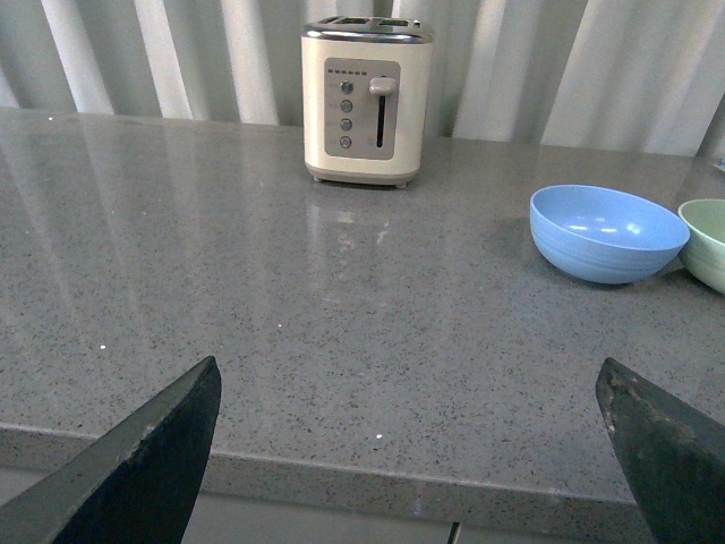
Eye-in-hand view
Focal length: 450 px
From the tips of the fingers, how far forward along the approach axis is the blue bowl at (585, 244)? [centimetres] around 24.9 cm
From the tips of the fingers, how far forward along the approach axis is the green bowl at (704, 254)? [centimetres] around 26.4 cm
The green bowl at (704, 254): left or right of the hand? right
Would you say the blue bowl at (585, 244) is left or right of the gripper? right
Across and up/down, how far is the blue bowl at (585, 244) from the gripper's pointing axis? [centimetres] right: 17.0 cm, down: 8.7 cm
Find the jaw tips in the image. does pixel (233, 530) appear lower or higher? lower
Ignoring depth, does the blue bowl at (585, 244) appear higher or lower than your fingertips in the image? higher
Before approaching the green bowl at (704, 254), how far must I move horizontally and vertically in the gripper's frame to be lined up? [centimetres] right: 28.4 cm, down: 10.4 cm
